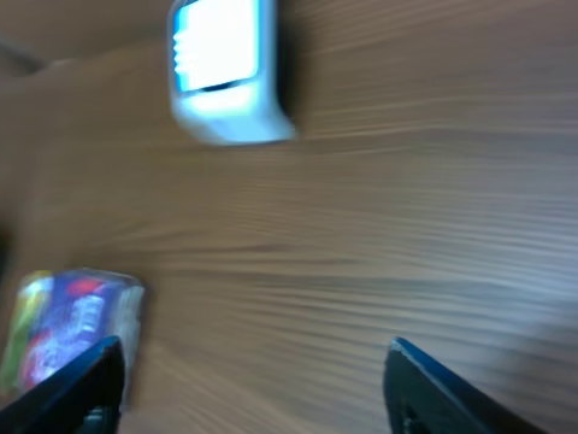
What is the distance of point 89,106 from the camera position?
57.4cm

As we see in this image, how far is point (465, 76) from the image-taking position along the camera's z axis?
0.931ft

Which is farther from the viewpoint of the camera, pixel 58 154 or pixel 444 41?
pixel 58 154

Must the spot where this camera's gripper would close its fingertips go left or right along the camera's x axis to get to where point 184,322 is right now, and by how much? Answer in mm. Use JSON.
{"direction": "left", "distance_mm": 91}

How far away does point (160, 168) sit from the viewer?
442 millimetres

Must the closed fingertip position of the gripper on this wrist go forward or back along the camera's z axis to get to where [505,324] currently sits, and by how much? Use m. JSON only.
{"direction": "forward", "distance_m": 0.143}

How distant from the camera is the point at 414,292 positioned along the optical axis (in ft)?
0.874

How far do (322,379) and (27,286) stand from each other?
368 millimetres

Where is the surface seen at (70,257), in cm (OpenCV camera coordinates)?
(-29.5, 5.5, 50.1)

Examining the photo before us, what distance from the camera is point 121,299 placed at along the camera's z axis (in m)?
0.369

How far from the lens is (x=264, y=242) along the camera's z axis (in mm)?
340

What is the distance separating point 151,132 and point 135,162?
43 mm

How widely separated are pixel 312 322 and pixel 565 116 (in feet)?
0.687

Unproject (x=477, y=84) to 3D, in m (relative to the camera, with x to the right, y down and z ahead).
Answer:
(0.128, -0.090, 0.279)

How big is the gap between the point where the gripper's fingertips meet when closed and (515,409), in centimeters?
19.9

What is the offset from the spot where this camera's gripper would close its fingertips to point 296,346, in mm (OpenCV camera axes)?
(14, 64, 206)

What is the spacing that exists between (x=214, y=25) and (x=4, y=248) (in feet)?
1.787

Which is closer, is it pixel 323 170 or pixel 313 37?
pixel 323 170

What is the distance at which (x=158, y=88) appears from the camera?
1.587 ft

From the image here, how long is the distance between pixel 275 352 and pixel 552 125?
0.242 m

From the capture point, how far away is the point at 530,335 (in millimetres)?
230

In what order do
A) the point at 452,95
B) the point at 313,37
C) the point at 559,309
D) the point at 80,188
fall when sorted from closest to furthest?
the point at 559,309
the point at 452,95
the point at 313,37
the point at 80,188

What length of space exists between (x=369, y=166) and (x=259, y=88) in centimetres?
10.5

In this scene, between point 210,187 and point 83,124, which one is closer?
point 210,187

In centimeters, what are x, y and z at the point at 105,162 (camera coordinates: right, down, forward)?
(-25.0, -7.5, 51.0)

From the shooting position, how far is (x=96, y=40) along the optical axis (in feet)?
1.937

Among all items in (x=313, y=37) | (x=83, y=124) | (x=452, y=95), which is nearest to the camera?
(x=452, y=95)
